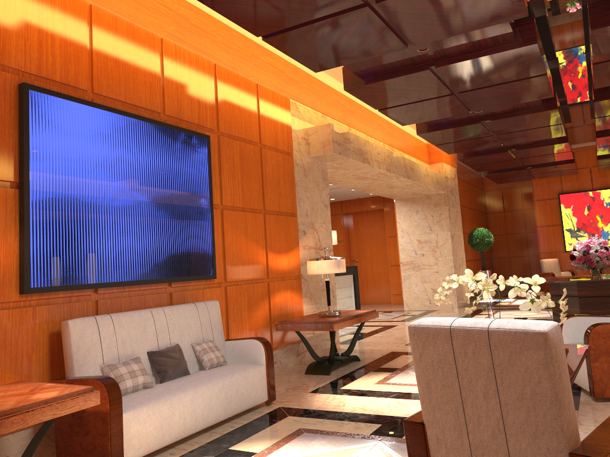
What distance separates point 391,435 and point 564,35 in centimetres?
625

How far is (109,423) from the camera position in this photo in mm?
3144

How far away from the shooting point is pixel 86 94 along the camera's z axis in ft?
13.8

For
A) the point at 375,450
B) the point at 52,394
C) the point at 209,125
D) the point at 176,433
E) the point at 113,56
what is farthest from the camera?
the point at 209,125

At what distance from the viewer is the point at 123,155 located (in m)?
4.36

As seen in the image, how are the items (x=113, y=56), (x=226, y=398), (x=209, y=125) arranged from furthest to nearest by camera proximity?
(x=209, y=125) → (x=113, y=56) → (x=226, y=398)

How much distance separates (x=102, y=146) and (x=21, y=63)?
80 centimetres

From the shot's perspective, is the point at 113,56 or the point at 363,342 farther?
the point at 363,342

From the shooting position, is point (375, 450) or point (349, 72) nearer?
point (375, 450)

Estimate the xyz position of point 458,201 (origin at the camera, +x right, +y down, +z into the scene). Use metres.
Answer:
(4.00, -0.16, 13.72)

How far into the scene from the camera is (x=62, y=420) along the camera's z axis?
3.35m

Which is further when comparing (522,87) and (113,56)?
(522,87)

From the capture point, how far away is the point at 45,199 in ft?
12.1

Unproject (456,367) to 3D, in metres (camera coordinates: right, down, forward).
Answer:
(0.53, 0.57, 1.87)

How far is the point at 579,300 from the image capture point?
769cm

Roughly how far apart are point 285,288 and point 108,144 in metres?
2.96

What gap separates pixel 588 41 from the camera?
766 centimetres

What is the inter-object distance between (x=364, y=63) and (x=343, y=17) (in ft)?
4.52

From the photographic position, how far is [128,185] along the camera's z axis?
437 centimetres

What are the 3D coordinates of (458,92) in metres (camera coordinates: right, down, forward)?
(1.99, -1.49, 6.82)

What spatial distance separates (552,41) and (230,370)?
6437mm

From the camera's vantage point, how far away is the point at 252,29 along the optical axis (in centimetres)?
462

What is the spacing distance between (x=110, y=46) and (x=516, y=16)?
11.7 ft
